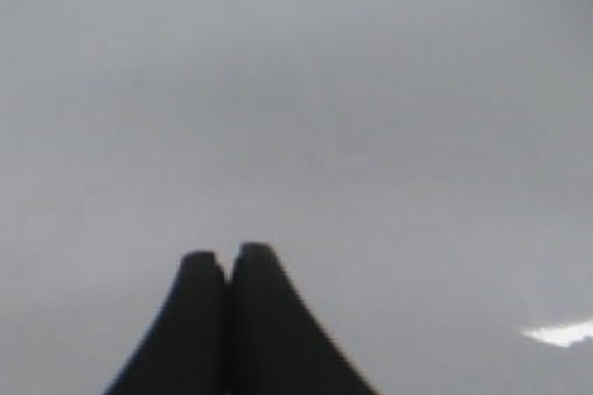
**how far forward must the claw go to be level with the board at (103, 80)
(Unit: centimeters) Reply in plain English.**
It's 12.4 cm.

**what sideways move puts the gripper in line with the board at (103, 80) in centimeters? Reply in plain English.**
For the board at (103, 80): 3.4 cm left.

